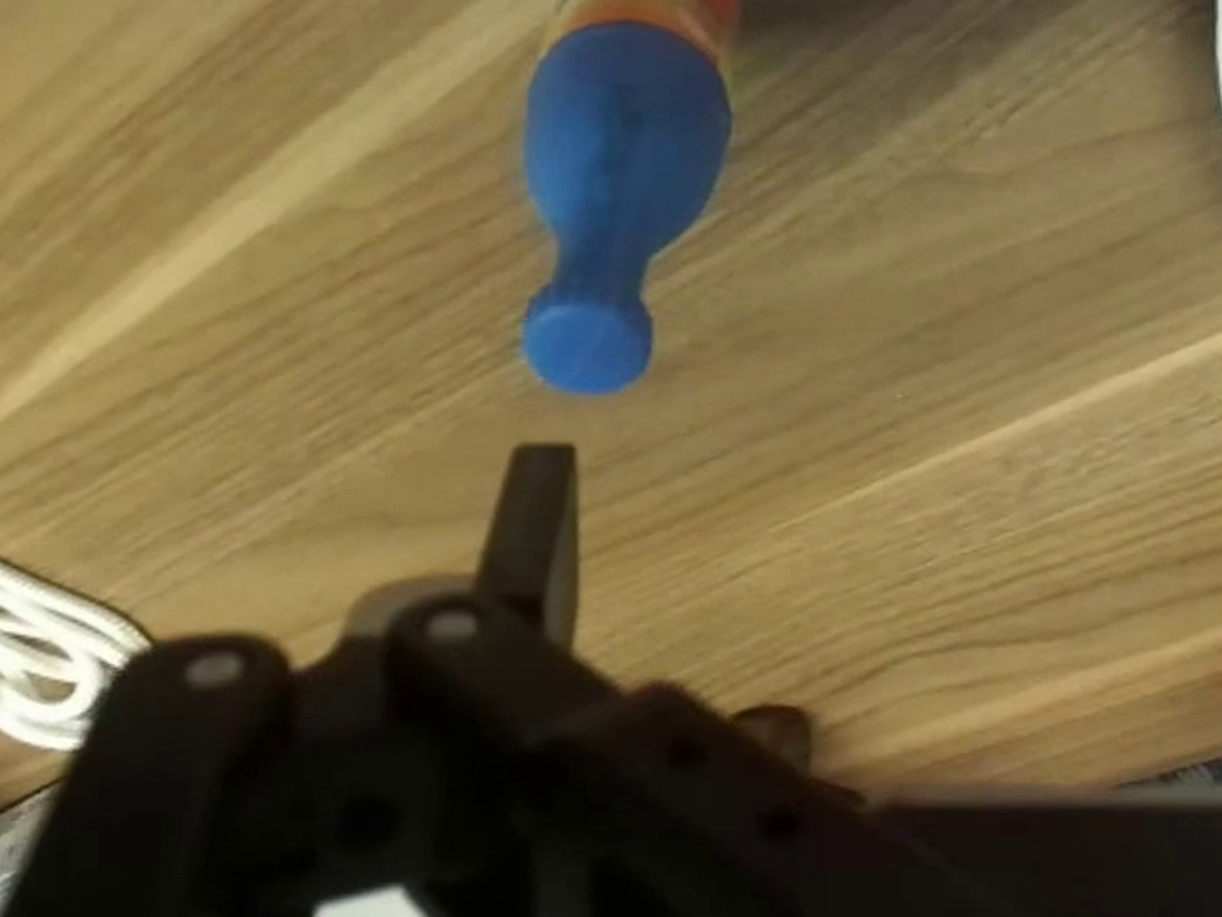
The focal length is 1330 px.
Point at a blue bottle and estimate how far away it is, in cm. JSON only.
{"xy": [628, 95], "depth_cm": 19.6}
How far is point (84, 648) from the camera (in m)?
0.423
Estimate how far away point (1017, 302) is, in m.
0.306
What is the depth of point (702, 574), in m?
0.385
